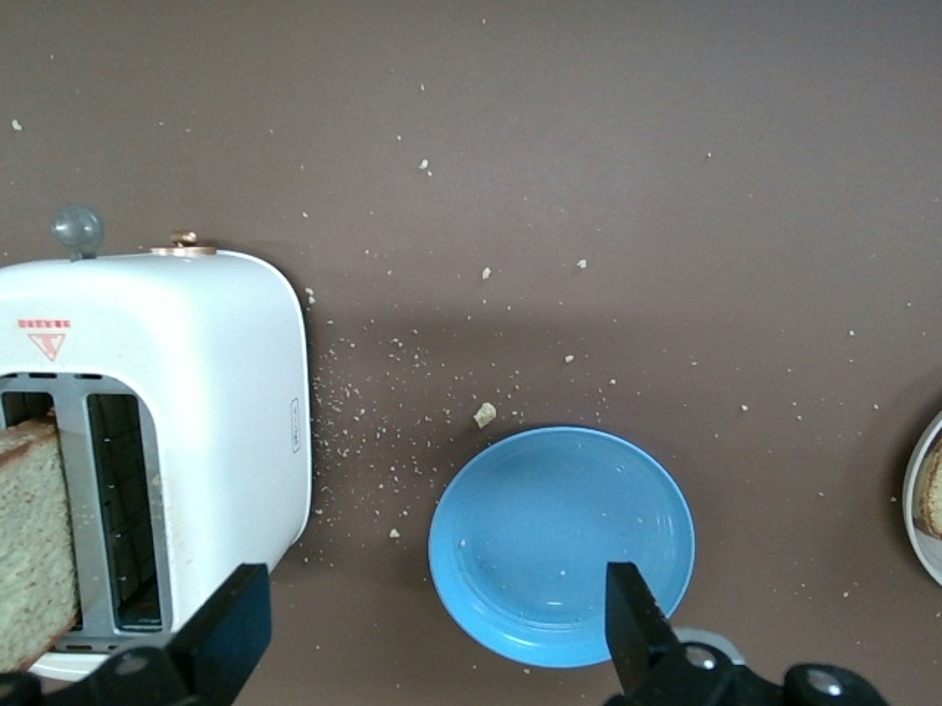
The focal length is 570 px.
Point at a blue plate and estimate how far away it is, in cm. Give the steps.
Pixel: (554, 503)
Edge pixels: (455, 619), (664, 470)
Size in pixels = sqrt((664 - 455)^2 + (619 - 470)^2) = 257 px
Real size ≈ 19.5 cm
Depth = focal length * real size / size in pixels = 570 * 19.5 / 257 = 43.2 cm
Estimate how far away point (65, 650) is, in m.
0.294
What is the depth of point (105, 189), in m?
0.403
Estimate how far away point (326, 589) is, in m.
0.463
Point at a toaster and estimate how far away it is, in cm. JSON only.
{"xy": [165, 353], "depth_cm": 26.3}
